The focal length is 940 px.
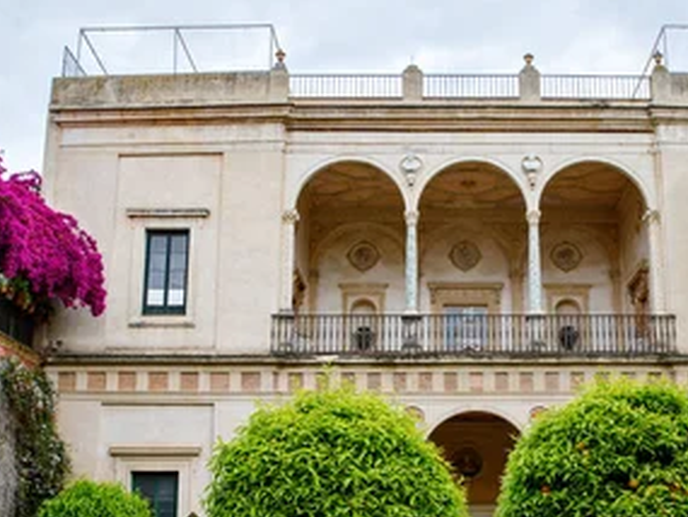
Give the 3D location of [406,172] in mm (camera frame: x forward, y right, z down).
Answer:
(20124, 1359, -1811)

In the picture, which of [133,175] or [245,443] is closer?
[245,443]

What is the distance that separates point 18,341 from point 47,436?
1852mm

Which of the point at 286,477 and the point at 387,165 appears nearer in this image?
the point at 286,477

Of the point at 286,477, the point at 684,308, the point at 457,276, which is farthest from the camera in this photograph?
the point at 457,276

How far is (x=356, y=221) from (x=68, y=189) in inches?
260

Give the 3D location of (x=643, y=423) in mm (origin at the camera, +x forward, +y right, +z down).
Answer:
(7467, 2476, 1360)

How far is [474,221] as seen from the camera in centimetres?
2293

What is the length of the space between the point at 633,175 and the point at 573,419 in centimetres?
1277

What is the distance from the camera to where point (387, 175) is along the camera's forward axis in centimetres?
2048

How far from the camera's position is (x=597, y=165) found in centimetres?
2021

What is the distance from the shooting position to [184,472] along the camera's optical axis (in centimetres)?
1853

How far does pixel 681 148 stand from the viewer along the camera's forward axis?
1959 cm

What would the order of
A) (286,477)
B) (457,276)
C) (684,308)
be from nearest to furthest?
(286,477), (684,308), (457,276)

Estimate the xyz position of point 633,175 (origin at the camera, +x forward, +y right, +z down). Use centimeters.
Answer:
(1956, 614, -177)

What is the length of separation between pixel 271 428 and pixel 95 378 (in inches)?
460

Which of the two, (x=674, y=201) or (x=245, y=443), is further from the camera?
(x=674, y=201)

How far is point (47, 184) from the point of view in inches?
804

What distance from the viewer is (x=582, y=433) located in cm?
772

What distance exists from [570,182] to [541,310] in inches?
128

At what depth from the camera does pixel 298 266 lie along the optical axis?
21.6 metres

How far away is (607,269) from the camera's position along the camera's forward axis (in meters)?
22.6

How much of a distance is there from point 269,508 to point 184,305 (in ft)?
39.4
